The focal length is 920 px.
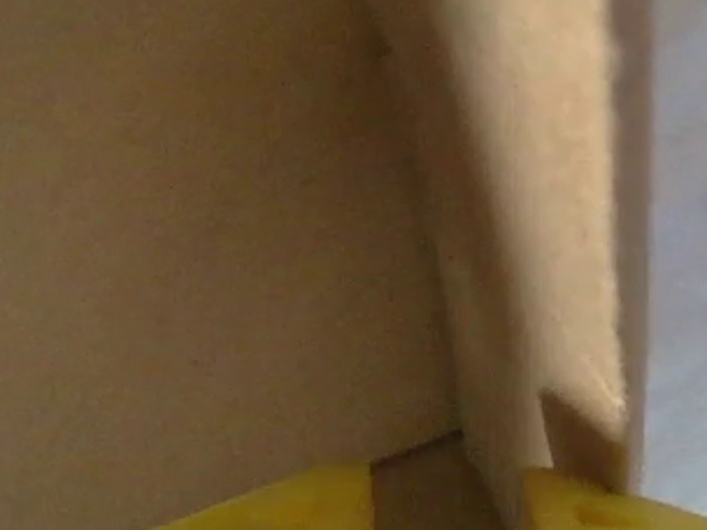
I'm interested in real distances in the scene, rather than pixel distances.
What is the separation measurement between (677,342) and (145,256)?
0.102 metres

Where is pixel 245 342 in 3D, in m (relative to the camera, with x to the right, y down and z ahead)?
(-0.016, 0.011, 0.141)

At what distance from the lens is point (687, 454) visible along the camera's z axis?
211 millimetres

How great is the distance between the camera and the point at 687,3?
10.7 cm

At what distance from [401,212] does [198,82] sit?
35 mm

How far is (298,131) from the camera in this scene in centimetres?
11.3

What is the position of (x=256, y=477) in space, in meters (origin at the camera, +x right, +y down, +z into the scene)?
(-0.017, 0.037, 0.170)

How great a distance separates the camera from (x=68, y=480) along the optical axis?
158mm

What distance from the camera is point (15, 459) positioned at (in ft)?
0.496

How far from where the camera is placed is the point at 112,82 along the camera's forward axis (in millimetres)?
102

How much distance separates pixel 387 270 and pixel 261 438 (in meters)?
0.043

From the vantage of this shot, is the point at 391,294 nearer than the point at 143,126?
No

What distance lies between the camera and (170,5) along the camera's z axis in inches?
3.80

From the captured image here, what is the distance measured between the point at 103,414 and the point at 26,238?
0.040m

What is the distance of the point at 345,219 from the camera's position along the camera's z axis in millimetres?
125

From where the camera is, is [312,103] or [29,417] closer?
[312,103]

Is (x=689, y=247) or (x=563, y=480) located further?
(x=689, y=247)

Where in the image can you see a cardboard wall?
(547, 177)
